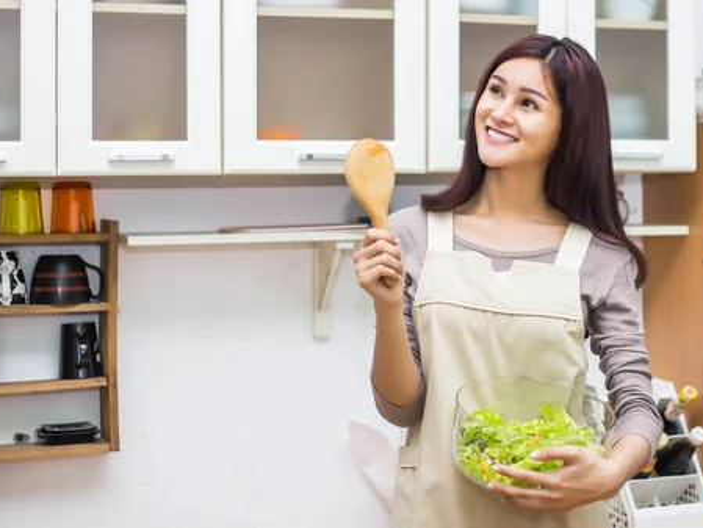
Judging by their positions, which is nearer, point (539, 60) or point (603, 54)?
point (539, 60)

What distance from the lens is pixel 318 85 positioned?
222 cm

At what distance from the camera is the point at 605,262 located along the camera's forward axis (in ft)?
5.40

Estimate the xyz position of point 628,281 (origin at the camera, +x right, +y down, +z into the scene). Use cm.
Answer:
(39, 2, 166)

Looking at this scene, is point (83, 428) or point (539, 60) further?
point (83, 428)

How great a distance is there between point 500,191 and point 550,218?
0.28 feet

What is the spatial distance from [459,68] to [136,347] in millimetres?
862

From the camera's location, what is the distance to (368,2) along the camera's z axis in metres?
2.22

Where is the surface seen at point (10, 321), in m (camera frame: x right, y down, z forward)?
(-0.67, 0.11, 2.36)

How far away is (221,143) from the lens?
2135mm

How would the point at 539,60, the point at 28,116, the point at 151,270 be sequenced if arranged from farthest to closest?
the point at 151,270, the point at 28,116, the point at 539,60

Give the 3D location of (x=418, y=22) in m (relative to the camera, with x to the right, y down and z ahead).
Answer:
(0.13, -0.45, 2.22)

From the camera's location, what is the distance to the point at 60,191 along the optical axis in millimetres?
2293

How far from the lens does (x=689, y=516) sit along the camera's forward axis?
236 cm

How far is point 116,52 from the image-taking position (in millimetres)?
2110

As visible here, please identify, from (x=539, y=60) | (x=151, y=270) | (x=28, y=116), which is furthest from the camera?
(x=151, y=270)

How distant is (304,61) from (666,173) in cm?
84

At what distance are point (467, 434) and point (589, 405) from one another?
0.21m

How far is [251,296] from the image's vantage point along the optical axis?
2.50 m

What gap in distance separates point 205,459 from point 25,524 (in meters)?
0.38

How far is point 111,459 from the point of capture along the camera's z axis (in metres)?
2.44

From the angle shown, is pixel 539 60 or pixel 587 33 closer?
pixel 539 60

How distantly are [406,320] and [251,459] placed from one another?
0.98 metres
